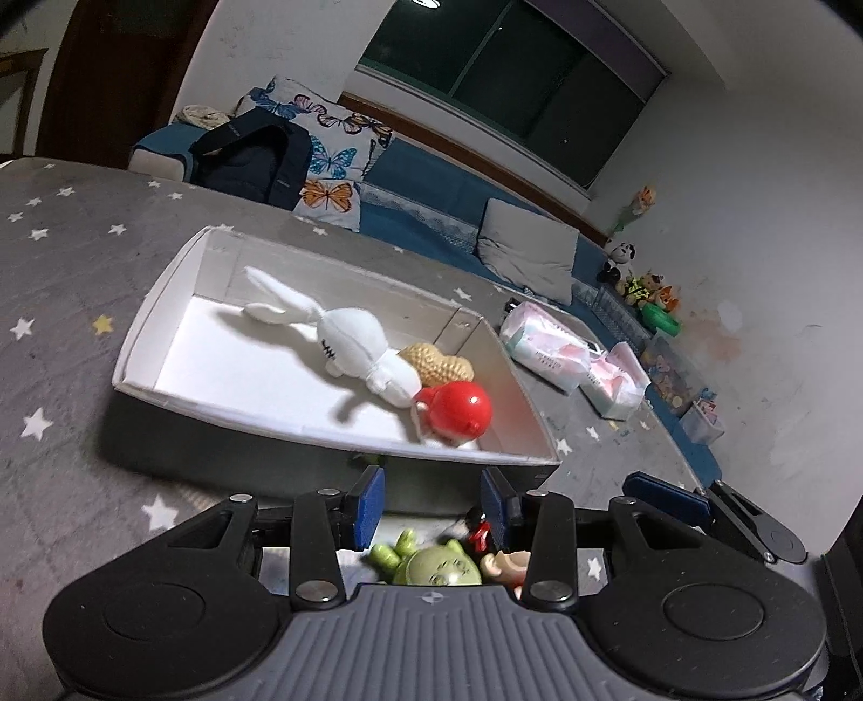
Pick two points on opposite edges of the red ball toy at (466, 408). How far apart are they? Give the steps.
True span ≈ 4.9 cm
Edges: (427, 418), (491, 403)
Span in the image = √((491 − 427)² + (418 − 403)²) = 66 px
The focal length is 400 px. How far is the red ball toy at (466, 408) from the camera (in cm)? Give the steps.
Depth = focal length × true span ÷ span in the image = 400 × 4.9 ÷ 66 = 29.7 cm
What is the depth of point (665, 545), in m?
0.071
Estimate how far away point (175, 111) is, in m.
1.261
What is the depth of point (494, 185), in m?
2.081
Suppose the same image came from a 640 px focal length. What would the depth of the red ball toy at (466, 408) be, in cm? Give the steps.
Depth = focal length × true span ÷ span in the image = 640 × 4.9 ÷ 66 = 47.5 cm
